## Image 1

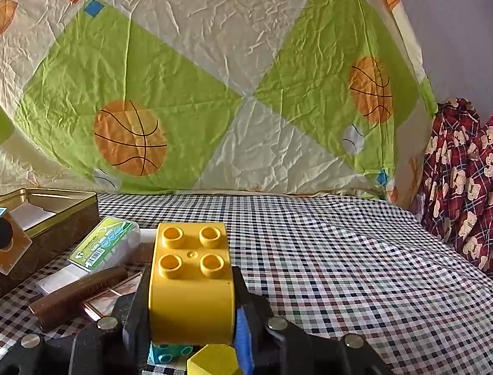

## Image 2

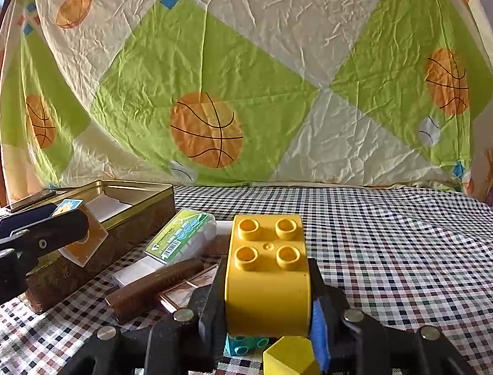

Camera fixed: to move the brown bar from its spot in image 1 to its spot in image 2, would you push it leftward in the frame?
no
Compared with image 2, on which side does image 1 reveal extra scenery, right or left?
right
